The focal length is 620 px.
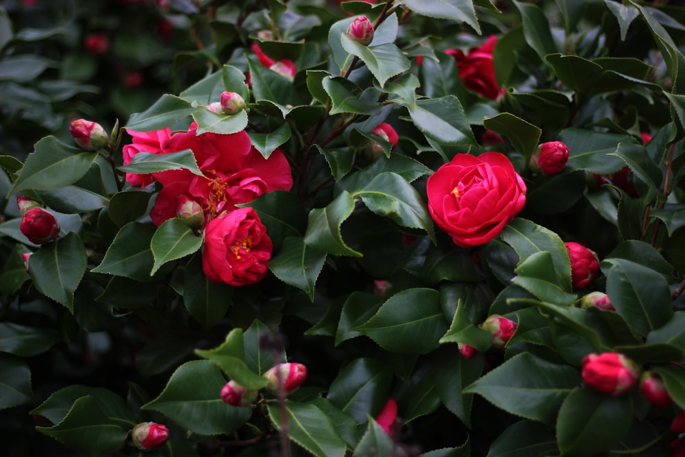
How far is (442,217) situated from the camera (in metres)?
0.69

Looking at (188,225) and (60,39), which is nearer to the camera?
(188,225)

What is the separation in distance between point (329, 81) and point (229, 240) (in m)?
0.22

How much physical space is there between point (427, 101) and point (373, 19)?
0.14 metres

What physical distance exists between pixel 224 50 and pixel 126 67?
2.11 feet

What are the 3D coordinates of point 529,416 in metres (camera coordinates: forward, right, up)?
(0.58, 0.17, -0.18)

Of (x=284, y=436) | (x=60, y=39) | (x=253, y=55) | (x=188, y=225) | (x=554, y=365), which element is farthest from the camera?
(x=60, y=39)

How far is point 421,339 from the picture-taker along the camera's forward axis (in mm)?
702

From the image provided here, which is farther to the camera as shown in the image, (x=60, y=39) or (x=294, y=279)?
(x=60, y=39)

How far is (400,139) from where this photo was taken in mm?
824

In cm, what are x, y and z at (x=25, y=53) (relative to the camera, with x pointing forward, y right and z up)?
(140, -71, 39)

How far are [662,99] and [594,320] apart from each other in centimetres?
55

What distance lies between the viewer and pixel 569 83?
0.84m

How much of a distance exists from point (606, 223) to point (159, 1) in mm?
925

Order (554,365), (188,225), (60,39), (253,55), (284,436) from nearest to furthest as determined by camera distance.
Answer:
(284,436), (554,365), (188,225), (253,55), (60,39)

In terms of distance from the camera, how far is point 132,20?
5.14ft

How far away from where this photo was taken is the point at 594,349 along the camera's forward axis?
0.59 m

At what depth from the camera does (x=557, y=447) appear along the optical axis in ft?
2.05

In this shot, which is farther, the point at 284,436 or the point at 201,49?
the point at 201,49

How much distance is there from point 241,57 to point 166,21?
74cm

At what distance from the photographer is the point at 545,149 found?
76cm

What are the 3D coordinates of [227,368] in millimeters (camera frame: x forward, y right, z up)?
(584, -107, -132)

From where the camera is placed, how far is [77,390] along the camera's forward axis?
2.61ft
